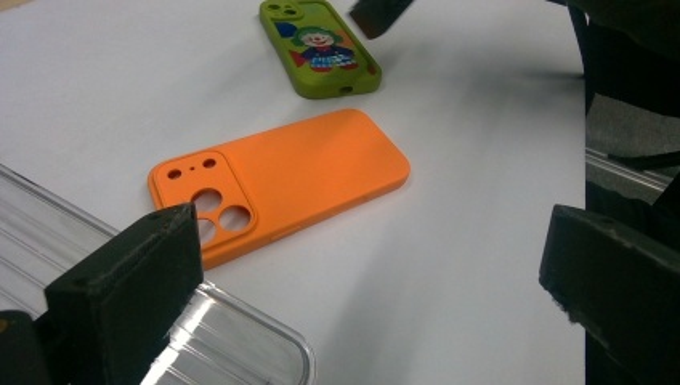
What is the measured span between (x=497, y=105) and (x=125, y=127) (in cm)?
29.7

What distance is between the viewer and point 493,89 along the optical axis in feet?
1.059

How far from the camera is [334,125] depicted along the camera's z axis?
246mm

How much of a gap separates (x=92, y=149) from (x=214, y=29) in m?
0.171

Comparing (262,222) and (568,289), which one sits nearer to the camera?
(568,289)

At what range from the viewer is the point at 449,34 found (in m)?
0.381

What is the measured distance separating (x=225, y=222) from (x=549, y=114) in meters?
0.289

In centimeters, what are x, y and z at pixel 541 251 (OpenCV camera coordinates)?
(12.5, 3.6, 21.5)

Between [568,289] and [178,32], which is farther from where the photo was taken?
[178,32]

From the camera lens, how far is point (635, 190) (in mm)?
1290

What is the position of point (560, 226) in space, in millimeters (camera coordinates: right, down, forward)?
(51, 8, 81)

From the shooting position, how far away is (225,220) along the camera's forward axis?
0.189 meters

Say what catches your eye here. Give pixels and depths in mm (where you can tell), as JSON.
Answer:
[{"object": "orange phone case", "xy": [281, 180], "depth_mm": 210}, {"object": "clear plastic tray", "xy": [233, 337]}]

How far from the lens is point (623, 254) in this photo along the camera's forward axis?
67mm

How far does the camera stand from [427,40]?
0.364m

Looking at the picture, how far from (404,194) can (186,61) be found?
21.4 cm

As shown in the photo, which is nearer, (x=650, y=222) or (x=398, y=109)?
(x=398, y=109)

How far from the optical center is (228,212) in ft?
0.628
